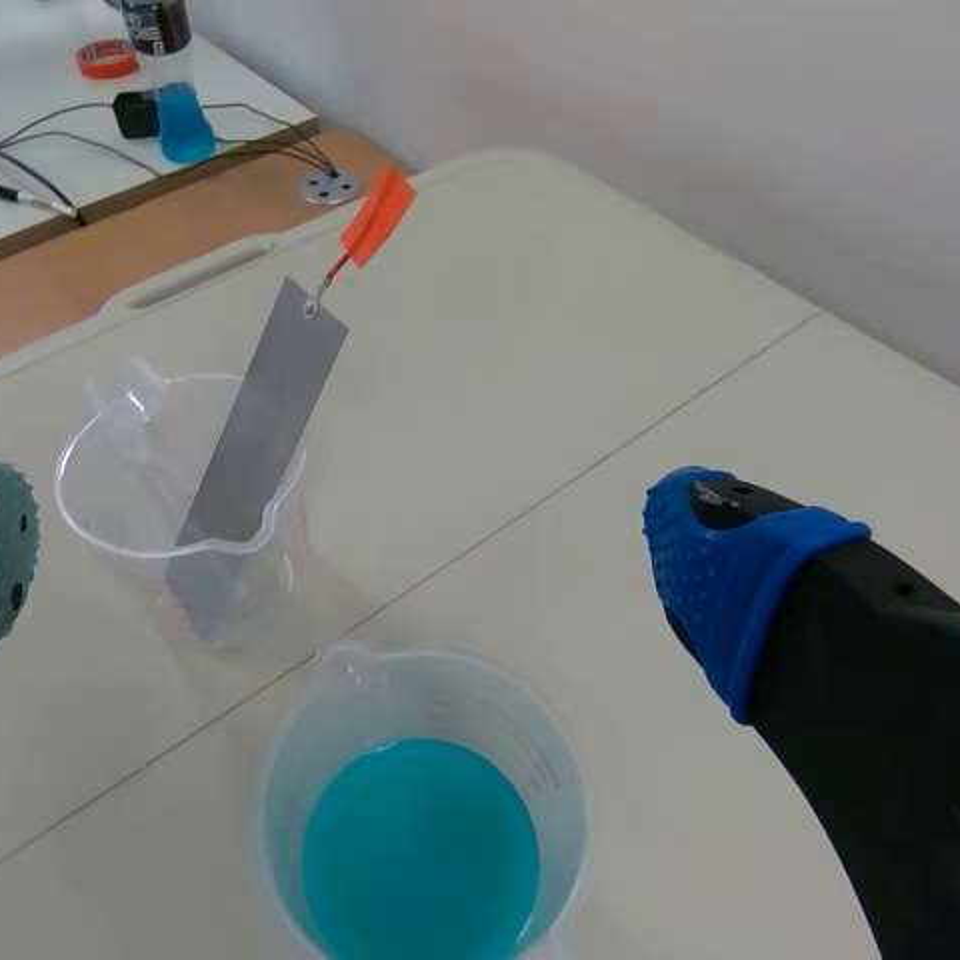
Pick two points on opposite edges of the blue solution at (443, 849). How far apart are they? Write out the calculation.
Actual span ≈ 7.8 cm
Opposite edges: (304, 849), (536, 849)
Apparent span = 536 − 304 = 232 px
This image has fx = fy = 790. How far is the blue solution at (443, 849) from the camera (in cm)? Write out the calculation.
Depth = focal length × actual span / apparent span = 790 × 7.8 / 232 = 26.6 cm
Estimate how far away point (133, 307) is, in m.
0.49
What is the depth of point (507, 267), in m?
0.51
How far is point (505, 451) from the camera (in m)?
0.41
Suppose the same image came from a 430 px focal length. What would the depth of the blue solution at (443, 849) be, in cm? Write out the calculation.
Depth = focal length × actual span / apparent span = 430 × 7.8 / 232 = 14.5 cm
